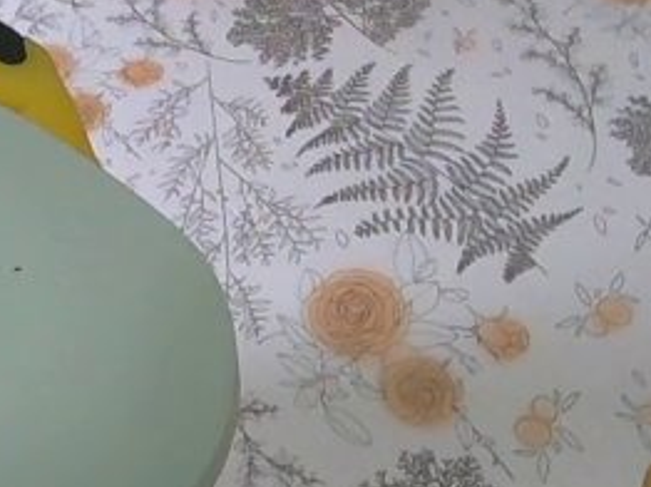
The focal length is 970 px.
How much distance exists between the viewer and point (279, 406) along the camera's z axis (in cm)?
37.8

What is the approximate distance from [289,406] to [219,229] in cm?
8.9

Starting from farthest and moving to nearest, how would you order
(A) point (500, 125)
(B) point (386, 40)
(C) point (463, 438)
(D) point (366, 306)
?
(B) point (386, 40) → (A) point (500, 125) → (D) point (366, 306) → (C) point (463, 438)

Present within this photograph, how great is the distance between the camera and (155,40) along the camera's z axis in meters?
0.496

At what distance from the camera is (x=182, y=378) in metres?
0.091

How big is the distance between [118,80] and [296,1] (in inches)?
4.10

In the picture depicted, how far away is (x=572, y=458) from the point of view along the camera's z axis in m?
0.362

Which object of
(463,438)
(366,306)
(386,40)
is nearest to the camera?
(463,438)

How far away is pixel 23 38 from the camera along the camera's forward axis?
13.1cm

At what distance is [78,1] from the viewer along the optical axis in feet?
1.695

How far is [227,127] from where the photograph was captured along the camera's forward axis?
0.459 metres

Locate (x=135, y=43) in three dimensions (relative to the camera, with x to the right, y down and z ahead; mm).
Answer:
(-100, -105, 495)

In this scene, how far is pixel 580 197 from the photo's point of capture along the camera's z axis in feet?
1.397

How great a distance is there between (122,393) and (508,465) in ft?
0.959

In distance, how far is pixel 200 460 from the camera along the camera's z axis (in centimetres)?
9.0

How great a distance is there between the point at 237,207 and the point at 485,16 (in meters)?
0.166

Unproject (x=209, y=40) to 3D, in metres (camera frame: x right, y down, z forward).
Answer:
(-0.060, -0.105, 0.493)

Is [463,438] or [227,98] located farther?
[227,98]

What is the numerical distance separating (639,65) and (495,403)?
0.621ft

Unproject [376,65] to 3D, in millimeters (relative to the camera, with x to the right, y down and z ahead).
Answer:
(24, -88, 476)

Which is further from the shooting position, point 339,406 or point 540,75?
point 540,75

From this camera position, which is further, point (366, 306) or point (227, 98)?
point (227, 98)

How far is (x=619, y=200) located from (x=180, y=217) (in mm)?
188
